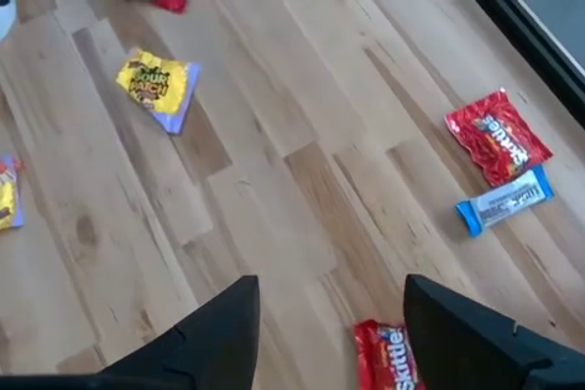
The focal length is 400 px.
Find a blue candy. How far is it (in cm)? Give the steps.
Location: (503, 199)
Opposite edges: (499, 187), (513, 215)
Size in the image = √((513 − 499)² + (215 − 187)²) = 31 px
Actual size ≈ 2.9 cm
Distance = focal length × actual size / size in the image = 400 × 2.9 / 31 = 37.4 cm
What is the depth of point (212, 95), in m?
0.41
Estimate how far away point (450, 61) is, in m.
0.42
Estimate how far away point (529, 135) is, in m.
0.39
